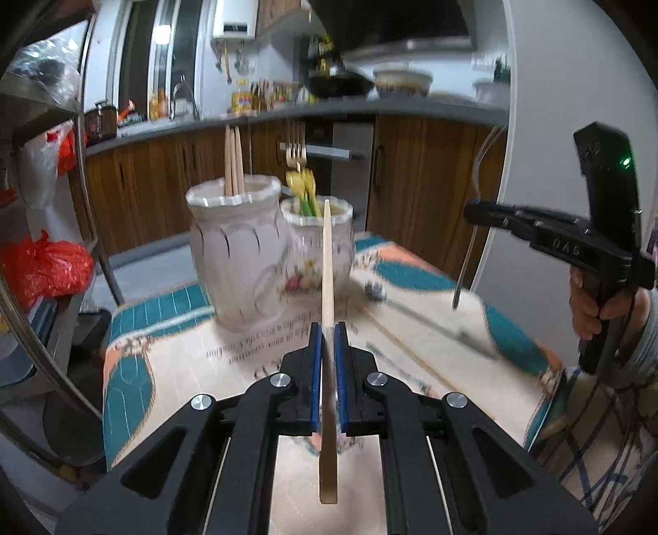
depth of point (516, 143)
Report lengths in m. Leave out the unit. 0.29
Which one is farther, camera-wise: point (376, 333) or point (223, 146)? point (223, 146)
Please compare point (269, 159) and point (269, 89) and say which is nearer to the camera. point (269, 159)
quick check: point (426, 354) or point (222, 122) closer to cam? point (426, 354)
Please estimate how far point (426, 354) lies from point (516, 143). Report lengths in m. Leave out the unit. 0.37
